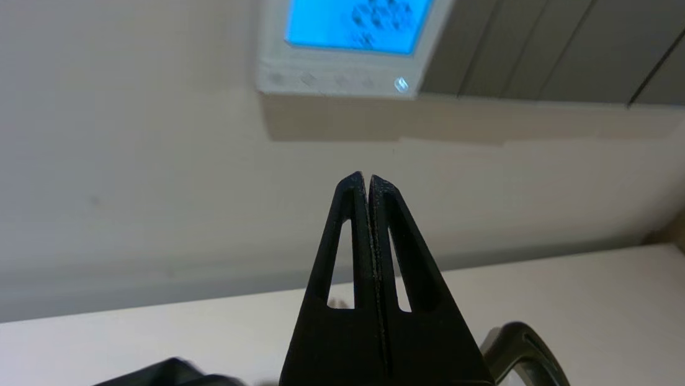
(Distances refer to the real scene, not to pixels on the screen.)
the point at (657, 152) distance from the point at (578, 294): 15 centimetres
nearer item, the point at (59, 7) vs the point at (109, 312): the point at (59, 7)
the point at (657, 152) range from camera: 37 centimetres
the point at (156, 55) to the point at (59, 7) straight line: 4 centimetres
